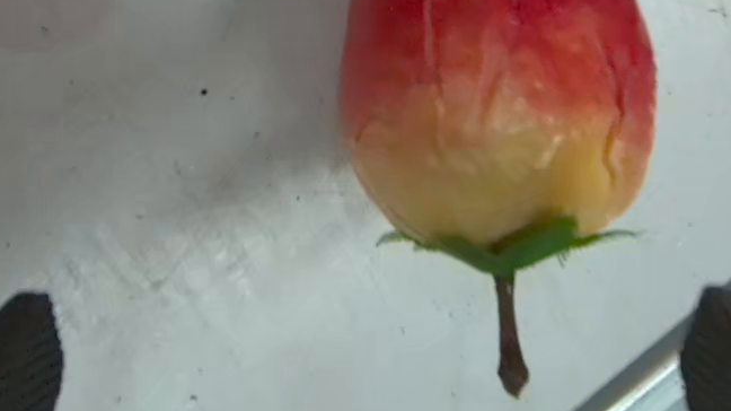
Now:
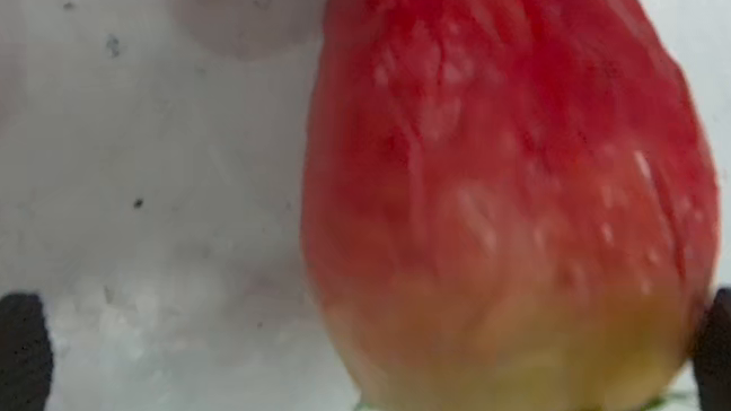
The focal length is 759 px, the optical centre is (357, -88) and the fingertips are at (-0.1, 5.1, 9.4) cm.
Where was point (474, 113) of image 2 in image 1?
out of view
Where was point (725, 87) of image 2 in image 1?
[668, 17]
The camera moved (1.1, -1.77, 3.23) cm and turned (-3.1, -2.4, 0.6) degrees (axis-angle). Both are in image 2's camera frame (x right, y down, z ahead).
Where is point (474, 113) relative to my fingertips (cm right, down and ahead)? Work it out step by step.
Same point in image 1: out of view, so can't triangulate
Estimated depth ≈ 8.3 cm
Right of the camera ≈ 1.3 cm
Down from the camera ≈ 2.0 cm
From the fingertips = (right, down, depth) − fingertips = (1.3, 2.0, 8.3) − (-0.1, 5.1, 9.4) = (1.4, -3.1, -1.1) cm
Between the fingers? no
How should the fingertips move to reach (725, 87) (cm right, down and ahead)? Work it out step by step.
Same point in image 1: (668, 17)
Lens distortion: small
With the camera's turn undone = (668, 17) rotated by (3.1, 2.4, -0.6) degrees = (705, -27)
Parallax in y = -27 − 87 = -114 px
Pixels from centre = -27 − (-88) = 61 px
Depth = (focal length × move down − pixels from centre × move ahead) / parallax = (759 × (-1.77) − 61 × 3.23) / (-114) = (-1343.43 − 197.03) / (-114) = -1540.46 / (-114) = 13.5 cm
Right of the camera ≈ 6.6 cm
Down from the camera ≈ 2.9 cm
From the fingertips = (right, down, depth) − fingertips = (6.6, 2.9, 13.5) − (-0.1, 5.1, 9.4) = (6.7, -2.2, 4.1) cm
Between the fingers? no
